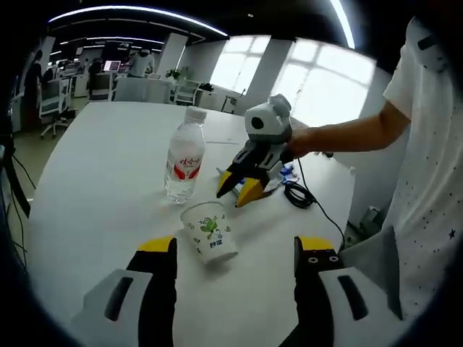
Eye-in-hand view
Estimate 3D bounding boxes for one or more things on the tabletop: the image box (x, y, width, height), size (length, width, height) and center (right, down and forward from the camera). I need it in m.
white paper cup: [180, 202, 58, 62], [0.081, 0.057, 0.063], [-0.037, 0.094, 0.201] m

